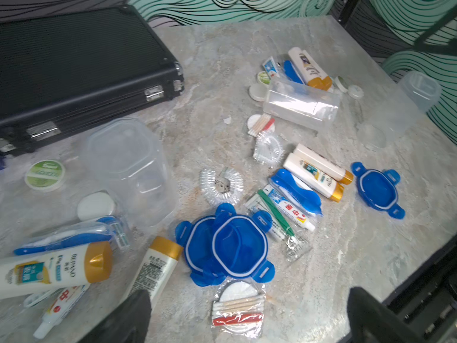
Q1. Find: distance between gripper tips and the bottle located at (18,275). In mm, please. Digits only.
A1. 279

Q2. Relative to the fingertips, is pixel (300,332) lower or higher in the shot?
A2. lower

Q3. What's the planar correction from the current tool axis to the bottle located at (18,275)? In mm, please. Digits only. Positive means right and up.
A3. -248, -95

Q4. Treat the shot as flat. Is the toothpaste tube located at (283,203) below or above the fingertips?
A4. above

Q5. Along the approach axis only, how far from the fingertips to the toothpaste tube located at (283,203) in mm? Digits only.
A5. 232

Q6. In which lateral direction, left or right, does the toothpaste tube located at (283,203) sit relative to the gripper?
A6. right

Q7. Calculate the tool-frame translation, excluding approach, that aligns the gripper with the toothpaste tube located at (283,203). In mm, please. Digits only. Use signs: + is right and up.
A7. 61, -103

